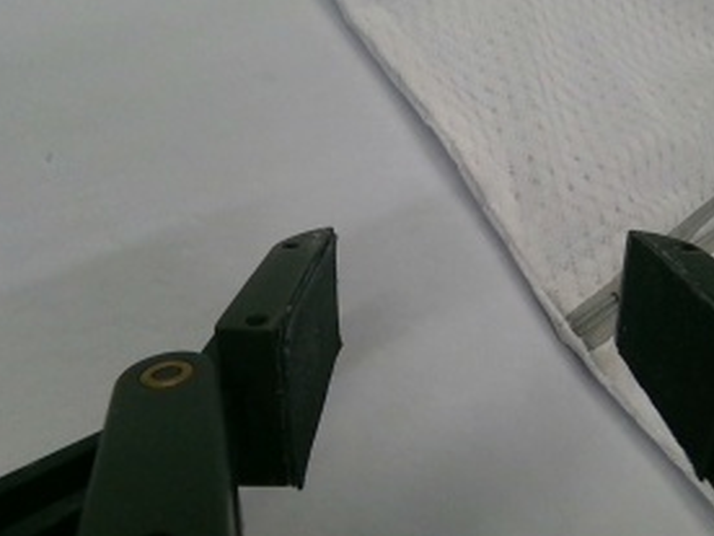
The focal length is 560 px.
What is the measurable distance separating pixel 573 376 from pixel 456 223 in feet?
0.175

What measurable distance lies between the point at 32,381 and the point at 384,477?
79 millimetres

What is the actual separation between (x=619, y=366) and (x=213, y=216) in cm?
11.6

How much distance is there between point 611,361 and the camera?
148 millimetres

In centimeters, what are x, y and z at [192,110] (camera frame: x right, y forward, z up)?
(-4.3, 15.4, 4.2)

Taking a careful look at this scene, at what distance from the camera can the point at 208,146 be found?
0.497ft

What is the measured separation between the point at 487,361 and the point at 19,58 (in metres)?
0.141

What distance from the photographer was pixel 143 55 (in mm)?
156

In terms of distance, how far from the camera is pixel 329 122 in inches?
6.30

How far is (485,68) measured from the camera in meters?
0.175

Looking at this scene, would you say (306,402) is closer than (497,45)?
Yes

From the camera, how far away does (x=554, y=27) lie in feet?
0.612

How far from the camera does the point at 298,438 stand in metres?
0.078

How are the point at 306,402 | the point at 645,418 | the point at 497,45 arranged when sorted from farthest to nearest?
1. the point at 497,45
2. the point at 645,418
3. the point at 306,402

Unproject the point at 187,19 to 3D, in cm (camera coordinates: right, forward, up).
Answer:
(-4.7, 16.2, 6.9)

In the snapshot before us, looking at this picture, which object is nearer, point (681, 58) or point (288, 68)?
point (288, 68)

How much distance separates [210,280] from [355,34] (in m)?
0.087

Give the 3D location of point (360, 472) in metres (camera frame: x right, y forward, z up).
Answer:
(0.001, 0.132, -0.048)

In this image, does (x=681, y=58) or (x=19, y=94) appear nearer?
(x=19, y=94)

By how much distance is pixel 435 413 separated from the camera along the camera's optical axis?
0.457 feet

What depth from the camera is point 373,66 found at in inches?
6.63

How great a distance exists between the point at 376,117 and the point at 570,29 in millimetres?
83

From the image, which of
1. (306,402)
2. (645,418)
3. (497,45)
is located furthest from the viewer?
(497,45)
